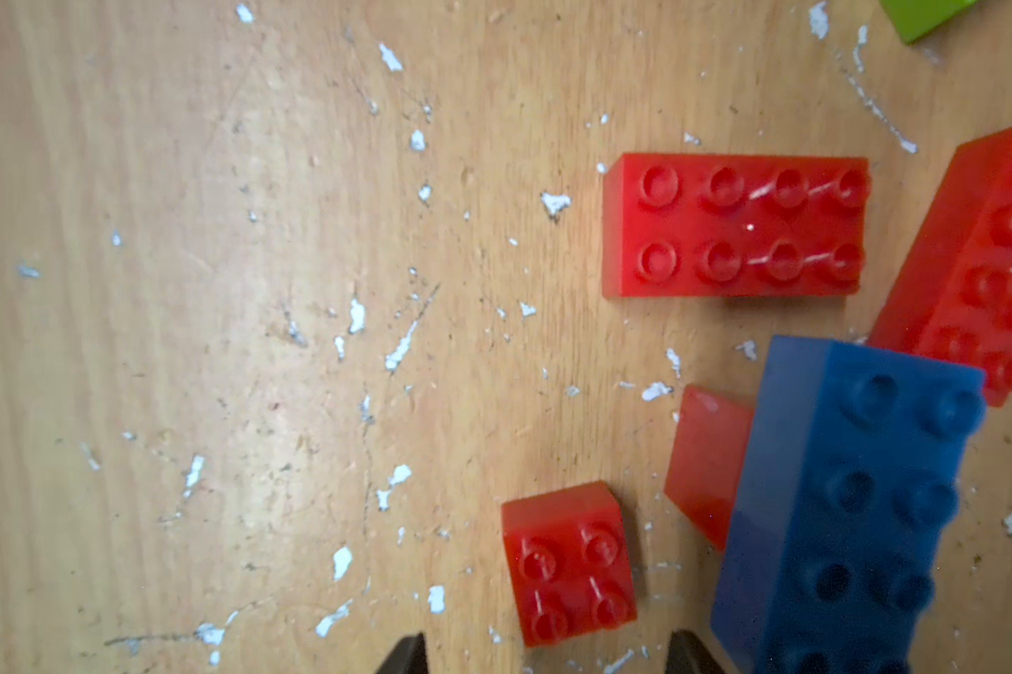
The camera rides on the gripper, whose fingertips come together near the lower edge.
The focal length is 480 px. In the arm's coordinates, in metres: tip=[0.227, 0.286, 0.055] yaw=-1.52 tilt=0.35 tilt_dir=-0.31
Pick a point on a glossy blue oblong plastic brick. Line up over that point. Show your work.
Glossy blue oblong plastic brick: at (866, 419)
Spot straight below the gripper: (523, 587)
Offset right in the image ≈ 0.056 m
Offset up in the image ≈ 0.047 m
Image right, in the arm's axes = (cos(yaw), sin(yaw)) = (cos(-1.52), sin(-1.52)) = (0.051, -0.999)
Image up, in the arm's axes = (-sin(yaw), cos(yaw)) = (0.999, 0.051)
Move = offset right · image right + offset up · image up = 0.056 · (0.051, -0.999) + 0.047 · (0.999, 0.051) = (0.050, -0.054) m
New position = tip + move = (0.227, 0.286) + (0.050, -0.054) = (0.277, 0.232) m
Distance to move = √(0.050² + (-0.054)²) = 0.074 m
Already lined up (within 0.02 m)? 0.074 ≥ 0.02, so no
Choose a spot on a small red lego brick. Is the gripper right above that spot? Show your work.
Small red lego brick: at (714, 225)
Spot straight below the gripper: (523, 587)
Offset right in the image ≈ 0.046 m
Offset up in the image ≈ 0.084 m
Image right, in the arm's axes = (cos(yaw), sin(yaw)) = (cos(-1.52), sin(-1.52)) = (0.051, -0.999)
Image up, in the arm's axes = (-sin(yaw), cos(yaw)) = (0.999, 0.051)
Move = offset right · image right + offset up · image up = 0.046 · (0.051, -0.999) + 0.084 · (0.999, 0.051) = (0.086, -0.042) m
New position = tip + move = (0.227, 0.286) + (0.086, -0.042) = (0.313, 0.244) m
Distance to move = √(0.086² + (-0.042)²) = 0.096 m
Lined up (within 0.02 m)? 0.096 ≥ 0.02, so no
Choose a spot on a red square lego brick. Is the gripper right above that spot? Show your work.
Red square lego brick: at (1000, 246)
Spot straight below the gripper: (523, 587)
Offset right in the image ≈ 0.125 m
Offset up in the image ≈ 0.081 m
Image right, in the arm's axes = (cos(yaw), sin(yaw)) = (cos(-1.52), sin(-1.52)) = (0.051, -0.999)
Image up, in the arm's axes = (-sin(yaw), cos(yaw)) = (0.999, 0.051)
Move = offset right · image right + offset up · image up = 0.125 · (0.051, -0.999) + 0.081 · (0.999, 0.051) = (0.087, -0.121) m
New position = tip + move = (0.227, 0.286) + (0.087, -0.121) = (0.314, 0.165) m
Distance to move = √(0.087² + (-0.121)²) = 0.149 m
Lined up (within 0.02 m)? 0.149 ≥ 0.02, so no
